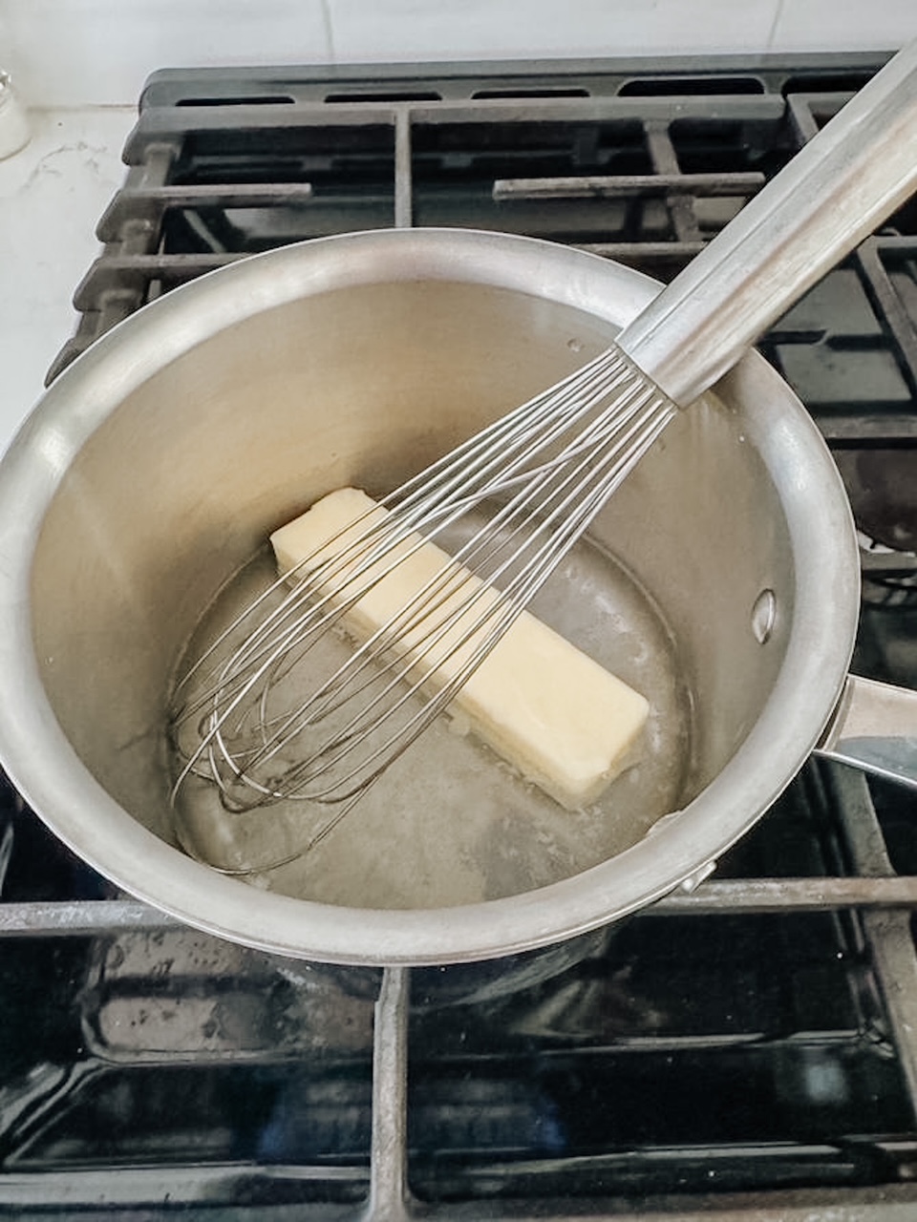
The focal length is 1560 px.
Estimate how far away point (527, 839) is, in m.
0.43
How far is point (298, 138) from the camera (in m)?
0.51
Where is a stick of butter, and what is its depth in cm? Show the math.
Location: (509, 682)
Endpoints: (300, 517), (623, 767)
Apparent size = sqrt((623 - 300)^2 + (767 - 517)^2) = 408 px
Actual size: about 11.2 cm
Distance from the camera = focal length * actual size / apparent size = 1560 * 11.2 / 408 = 42.8 cm
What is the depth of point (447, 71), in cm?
53.3
